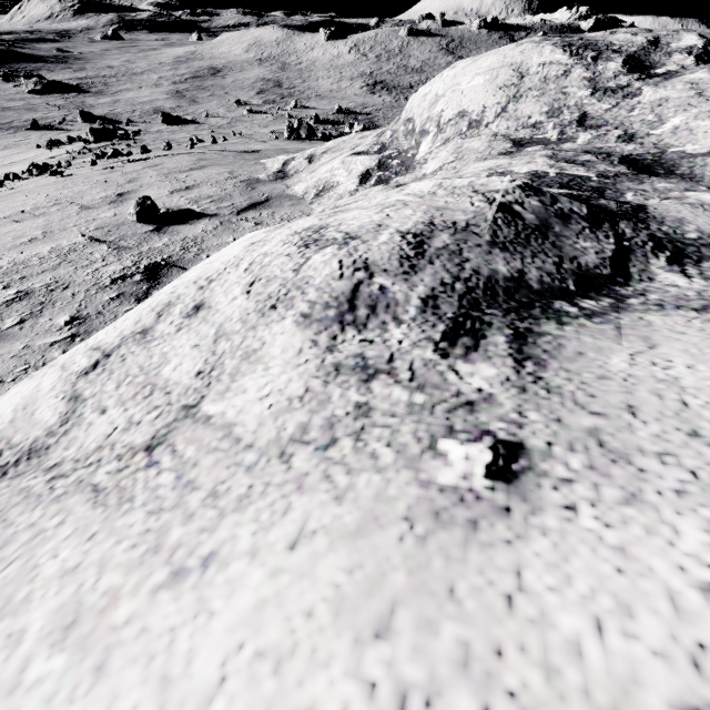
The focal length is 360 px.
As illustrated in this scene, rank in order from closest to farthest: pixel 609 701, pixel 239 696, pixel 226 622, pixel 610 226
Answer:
pixel 609 701 < pixel 239 696 < pixel 226 622 < pixel 610 226

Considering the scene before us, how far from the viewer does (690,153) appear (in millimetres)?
2717

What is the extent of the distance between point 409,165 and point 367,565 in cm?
471

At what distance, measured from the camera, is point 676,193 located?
7.30 ft

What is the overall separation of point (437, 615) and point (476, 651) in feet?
0.24

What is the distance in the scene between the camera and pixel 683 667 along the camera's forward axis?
50cm

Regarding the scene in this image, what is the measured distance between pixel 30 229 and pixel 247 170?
4.27 meters

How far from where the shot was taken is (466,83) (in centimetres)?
427

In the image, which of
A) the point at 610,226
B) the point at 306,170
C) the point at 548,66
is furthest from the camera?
the point at 306,170

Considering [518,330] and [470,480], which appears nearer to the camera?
[470,480]

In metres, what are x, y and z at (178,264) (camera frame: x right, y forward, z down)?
(-1.61, 3.23, -0.82)

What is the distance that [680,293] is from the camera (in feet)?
4.80

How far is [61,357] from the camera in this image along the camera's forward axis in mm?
1843

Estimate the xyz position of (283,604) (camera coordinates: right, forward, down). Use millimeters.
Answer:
(-136, 674, 473)

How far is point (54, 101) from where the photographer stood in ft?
180

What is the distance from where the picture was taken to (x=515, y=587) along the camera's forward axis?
628mm

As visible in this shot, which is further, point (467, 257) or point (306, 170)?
point (306, 170)

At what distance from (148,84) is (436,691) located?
92.8m

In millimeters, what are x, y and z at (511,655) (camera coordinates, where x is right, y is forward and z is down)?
(242, 547, 462)

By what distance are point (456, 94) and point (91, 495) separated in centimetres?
524

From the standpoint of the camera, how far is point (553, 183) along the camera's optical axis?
99.8 inches

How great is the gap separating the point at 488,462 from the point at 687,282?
1409 millimetres
